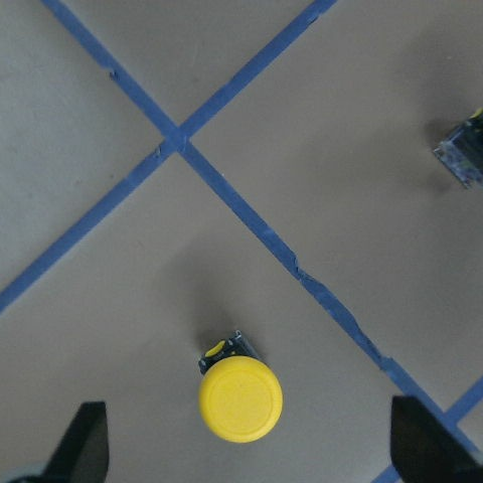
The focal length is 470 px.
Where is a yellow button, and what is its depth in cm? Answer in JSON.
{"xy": [239, 400], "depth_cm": 23.8}
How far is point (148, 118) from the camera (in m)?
0.297
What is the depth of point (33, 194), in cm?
29.8
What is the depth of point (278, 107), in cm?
29.5
